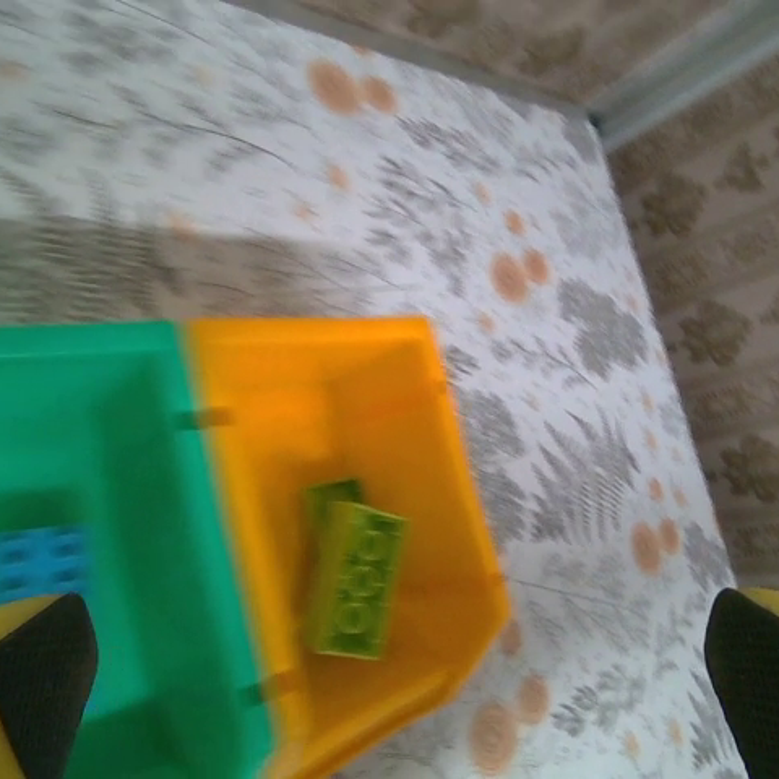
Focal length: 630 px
### To make the centring error on the blue lego at [33, 560] worse, should the camera be rotated right or left?
right

### Scanning sideways across the image, starting from which edge, left or right, would the green bin at [25, 438] turn up sooner?
left

